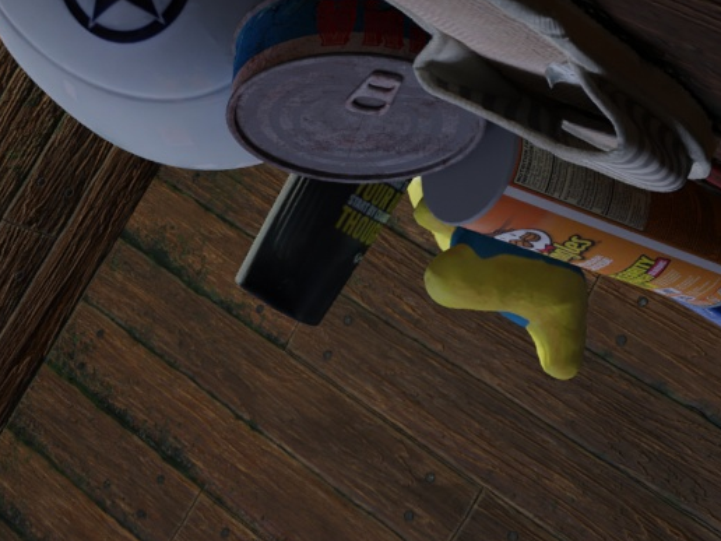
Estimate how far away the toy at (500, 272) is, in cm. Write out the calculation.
Edges: (407, 196), (587, 304)
True span: about 16.0 cm
Span in pixels = sqrt((587 - 407)^2 + (304 - 196)^2) = 210 px
Focal length: about 1280 px
Depth = focal length * true span / span in pixels = 1280 * 16.0 / 210 = 97.5 cm
